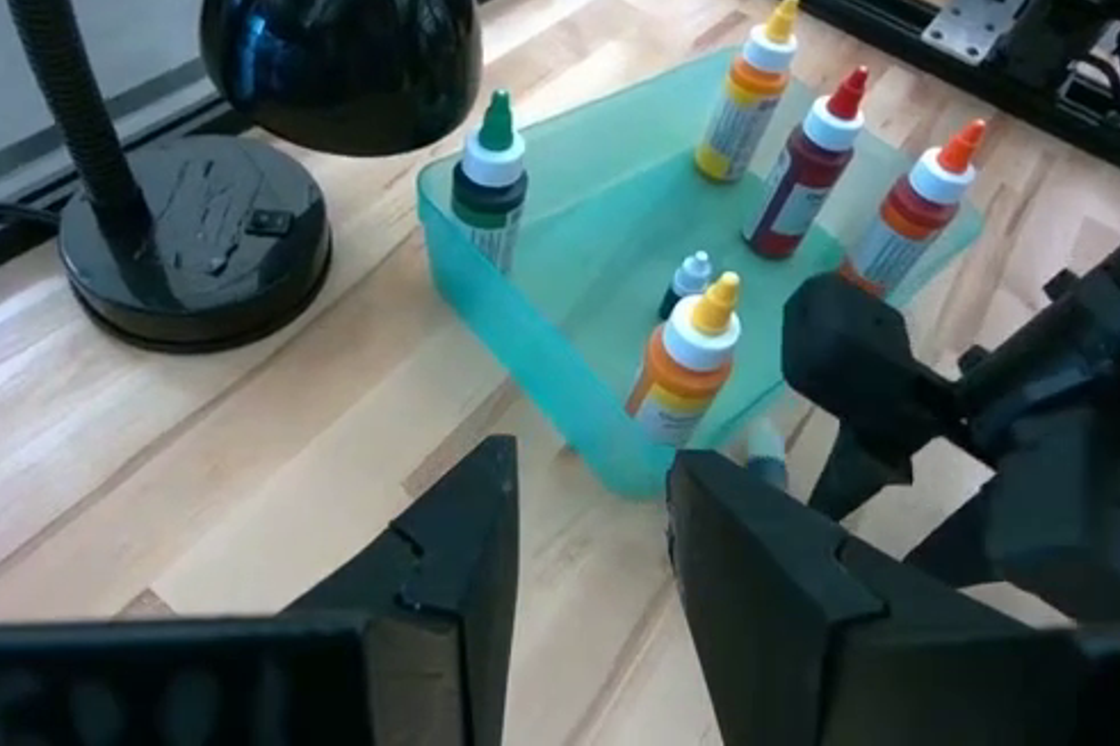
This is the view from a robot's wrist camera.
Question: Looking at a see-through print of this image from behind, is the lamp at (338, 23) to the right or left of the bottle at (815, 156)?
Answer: right

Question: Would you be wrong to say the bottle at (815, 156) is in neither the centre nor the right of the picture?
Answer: yes

